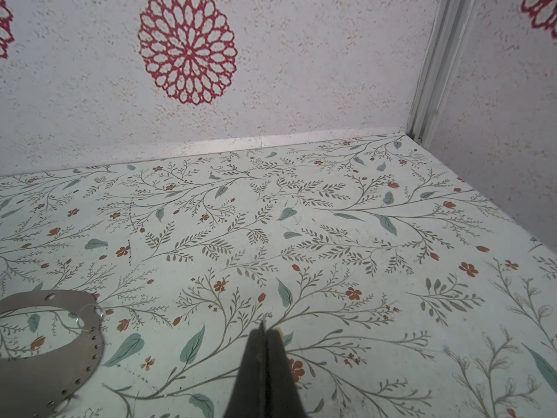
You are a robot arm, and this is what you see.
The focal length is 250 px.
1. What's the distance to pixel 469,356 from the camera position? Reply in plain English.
The camera is 21.1 centimeters from pixel 469,356.
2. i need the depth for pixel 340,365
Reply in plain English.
Estimated at 20.7 centimeters.
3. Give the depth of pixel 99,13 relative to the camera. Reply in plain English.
The depth is 37.9 centimeters.
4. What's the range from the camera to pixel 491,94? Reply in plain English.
Around 40.8 centimeters.
